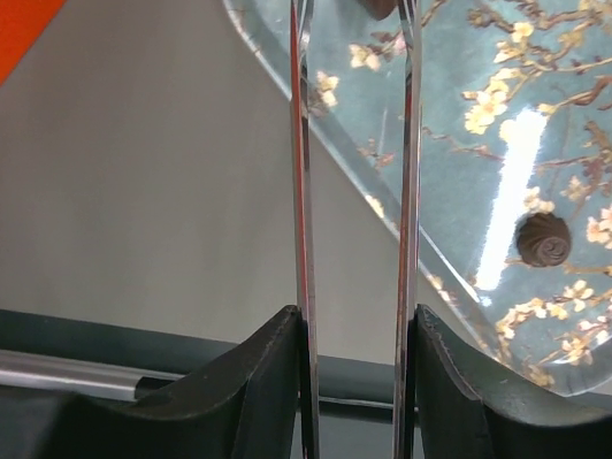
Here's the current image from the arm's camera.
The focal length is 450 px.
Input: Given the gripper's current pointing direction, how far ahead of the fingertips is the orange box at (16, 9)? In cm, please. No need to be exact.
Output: 12
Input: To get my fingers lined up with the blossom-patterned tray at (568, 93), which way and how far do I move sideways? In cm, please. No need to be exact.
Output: right 10
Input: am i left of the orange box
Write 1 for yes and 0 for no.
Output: 0
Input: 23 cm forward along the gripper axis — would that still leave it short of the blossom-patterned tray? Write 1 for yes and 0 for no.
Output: 0
